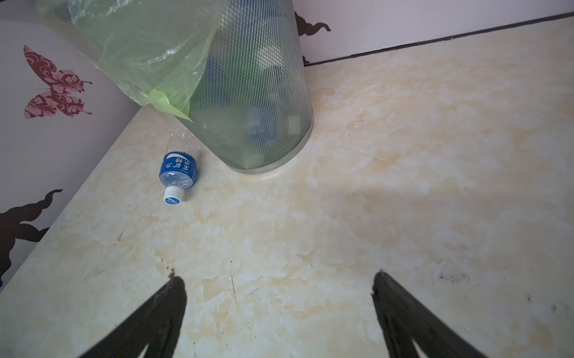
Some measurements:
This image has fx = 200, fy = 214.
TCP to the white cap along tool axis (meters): 0.252
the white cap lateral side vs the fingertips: left
